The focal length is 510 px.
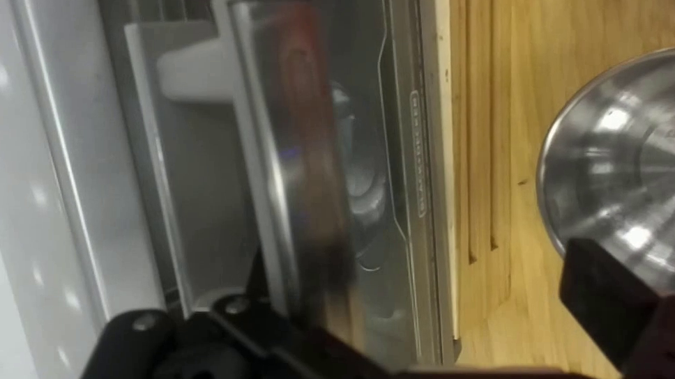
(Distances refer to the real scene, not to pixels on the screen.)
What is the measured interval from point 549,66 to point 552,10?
0.028 metres

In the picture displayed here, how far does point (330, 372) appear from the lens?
8.6 centimetres

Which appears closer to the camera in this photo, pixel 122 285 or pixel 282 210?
pixel 282 210

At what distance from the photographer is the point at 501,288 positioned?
0.321m

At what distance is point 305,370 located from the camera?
87 mm

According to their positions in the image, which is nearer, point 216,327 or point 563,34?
point 216,327

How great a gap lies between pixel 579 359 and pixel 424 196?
5.60 inches

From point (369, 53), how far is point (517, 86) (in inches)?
3.59

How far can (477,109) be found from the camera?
0.911 feet

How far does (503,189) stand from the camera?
30.6 centimetres

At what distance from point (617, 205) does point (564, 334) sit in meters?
0.097

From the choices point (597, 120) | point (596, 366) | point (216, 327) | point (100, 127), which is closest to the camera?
point (216, 327)

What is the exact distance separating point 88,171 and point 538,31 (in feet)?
0.757

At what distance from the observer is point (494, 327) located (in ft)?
1.121

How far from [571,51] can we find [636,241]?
0.101m

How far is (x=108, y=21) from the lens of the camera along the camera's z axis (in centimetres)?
18.3

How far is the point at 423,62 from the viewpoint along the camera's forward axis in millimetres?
255

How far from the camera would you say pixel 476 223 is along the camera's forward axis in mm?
296

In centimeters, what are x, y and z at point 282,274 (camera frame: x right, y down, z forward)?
(-1.3, 2.1, 12.4)

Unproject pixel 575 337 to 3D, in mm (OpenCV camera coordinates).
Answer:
(140, 88, 303)

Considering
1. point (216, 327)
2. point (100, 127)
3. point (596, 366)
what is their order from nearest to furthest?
point (216, 327) → point (100, 127) → point (596, 366)

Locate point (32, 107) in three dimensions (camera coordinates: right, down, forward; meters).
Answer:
(-0.111, -0.030, 0.186)

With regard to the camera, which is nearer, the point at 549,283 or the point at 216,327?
the point at 216,327
